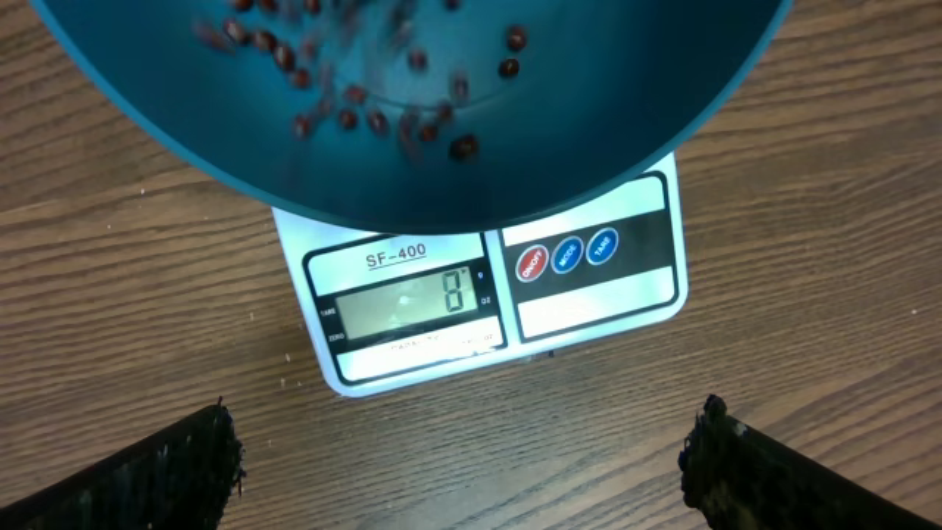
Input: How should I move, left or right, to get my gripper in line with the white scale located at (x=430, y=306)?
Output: Left
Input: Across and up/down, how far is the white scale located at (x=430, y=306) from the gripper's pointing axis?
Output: 0.016m left, 0.024m down
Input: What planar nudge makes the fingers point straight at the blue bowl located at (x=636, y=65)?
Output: 0.050m right, 0.063m up
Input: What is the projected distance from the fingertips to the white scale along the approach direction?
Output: 0.090m
